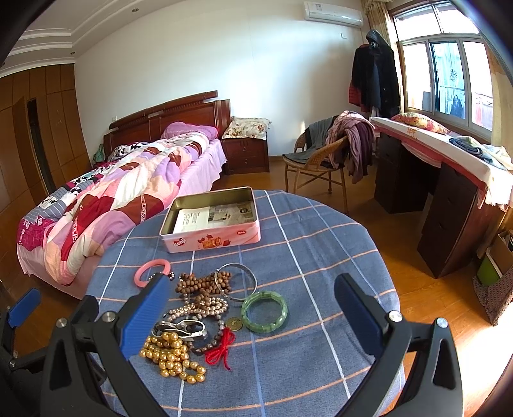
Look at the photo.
Image question: is the blue checked cloth at (x=305, y=368) up or down from the pink tin box at (x=234, y=235)? Answer: Down
Is the width of the pink tin box at (x=234, y=235) over 10 inches? Return a boolean. Answer: False
With respect to the blue checked cloth at (x=305, y=368), where is the pink tin box at (x=234, y=235) in depth from the camera: farther or closer? Answer: Farther
